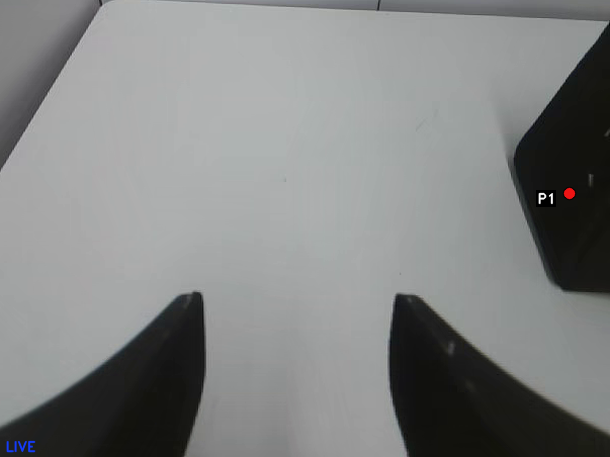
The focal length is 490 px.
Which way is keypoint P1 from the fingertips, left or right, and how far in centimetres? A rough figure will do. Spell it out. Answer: Right: nineteen centimetres
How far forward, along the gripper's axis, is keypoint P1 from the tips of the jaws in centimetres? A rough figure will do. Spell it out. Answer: Twenty-three centimetres
